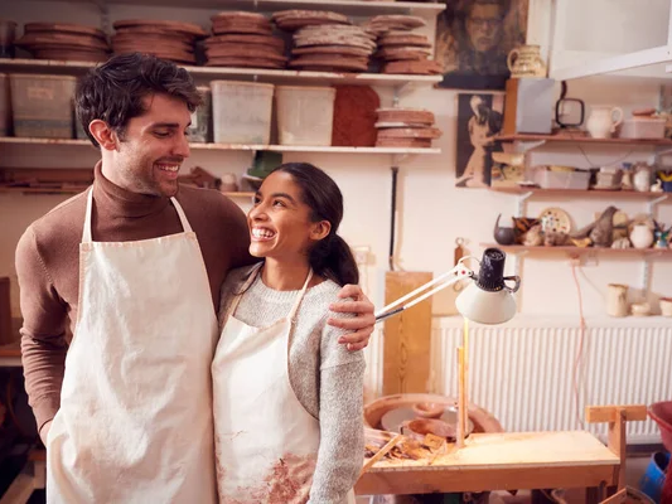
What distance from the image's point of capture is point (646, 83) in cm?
383

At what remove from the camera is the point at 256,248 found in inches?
57.3

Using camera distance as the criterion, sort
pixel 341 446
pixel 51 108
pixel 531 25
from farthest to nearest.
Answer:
pixel 531 25
pixel 51 108
pixel 341 446

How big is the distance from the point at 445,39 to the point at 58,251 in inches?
112

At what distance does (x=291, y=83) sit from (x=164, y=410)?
2.41 meters

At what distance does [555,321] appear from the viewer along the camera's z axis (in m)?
3.84

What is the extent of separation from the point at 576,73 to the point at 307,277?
2.55 m

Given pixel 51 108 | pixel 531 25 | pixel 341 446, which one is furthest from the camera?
pixel 531 25

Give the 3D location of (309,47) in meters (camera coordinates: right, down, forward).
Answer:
(-0.14, -1.06, 3.17)

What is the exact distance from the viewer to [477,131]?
12.3 feet

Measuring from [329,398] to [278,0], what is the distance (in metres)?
2.50

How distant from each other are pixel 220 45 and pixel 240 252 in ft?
5.97

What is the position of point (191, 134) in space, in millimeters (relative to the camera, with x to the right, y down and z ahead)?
(-761, -620, 3217)

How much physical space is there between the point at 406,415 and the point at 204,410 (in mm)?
1522

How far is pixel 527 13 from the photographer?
3646 millimetres

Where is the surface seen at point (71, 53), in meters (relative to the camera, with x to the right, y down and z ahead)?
(-1.33, -1.00, 3.08)

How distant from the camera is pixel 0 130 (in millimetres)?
3108

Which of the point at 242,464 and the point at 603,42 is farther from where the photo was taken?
the point at 603,42

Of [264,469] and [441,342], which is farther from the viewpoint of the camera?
[441,342]

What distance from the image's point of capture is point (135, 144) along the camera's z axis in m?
1.43

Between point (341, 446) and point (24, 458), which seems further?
point (24, 458)

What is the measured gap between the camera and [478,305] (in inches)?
58.4

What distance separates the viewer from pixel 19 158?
346 centimetres
